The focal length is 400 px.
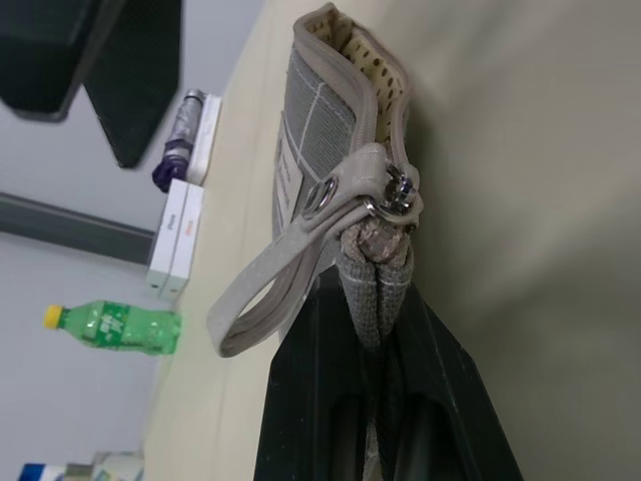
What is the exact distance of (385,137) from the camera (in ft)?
0.354

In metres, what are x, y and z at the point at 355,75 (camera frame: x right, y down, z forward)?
(0.009, -0.045, 0.106)

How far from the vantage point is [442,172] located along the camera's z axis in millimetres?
131

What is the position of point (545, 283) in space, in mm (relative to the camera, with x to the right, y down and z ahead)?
(50, 9, 89)

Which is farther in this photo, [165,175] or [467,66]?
[165,175]

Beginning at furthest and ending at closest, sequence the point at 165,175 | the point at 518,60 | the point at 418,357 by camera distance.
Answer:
the point at 165,175, the point at 518,60, the point at 418,357

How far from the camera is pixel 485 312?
101 mm

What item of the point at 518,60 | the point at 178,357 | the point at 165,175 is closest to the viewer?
the point at 518,60

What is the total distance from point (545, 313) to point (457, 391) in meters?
0.040

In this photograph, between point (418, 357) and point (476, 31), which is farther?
point (476, 31)

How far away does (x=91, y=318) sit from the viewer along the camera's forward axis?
0.463m

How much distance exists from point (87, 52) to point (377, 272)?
0.068 metres

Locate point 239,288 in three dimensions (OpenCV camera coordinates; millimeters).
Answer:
(-17, 9, 80)

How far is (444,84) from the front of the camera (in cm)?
14.1

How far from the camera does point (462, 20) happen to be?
14.0cm

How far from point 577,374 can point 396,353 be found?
0.043m

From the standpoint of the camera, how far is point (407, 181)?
0.227 ft

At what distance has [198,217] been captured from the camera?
58.9 centimetres

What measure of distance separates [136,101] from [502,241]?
108 mm

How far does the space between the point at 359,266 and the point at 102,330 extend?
487 mm

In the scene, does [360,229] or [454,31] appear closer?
[360,229]

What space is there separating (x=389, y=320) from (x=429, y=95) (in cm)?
11.1

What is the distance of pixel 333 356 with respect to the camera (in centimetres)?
6.3
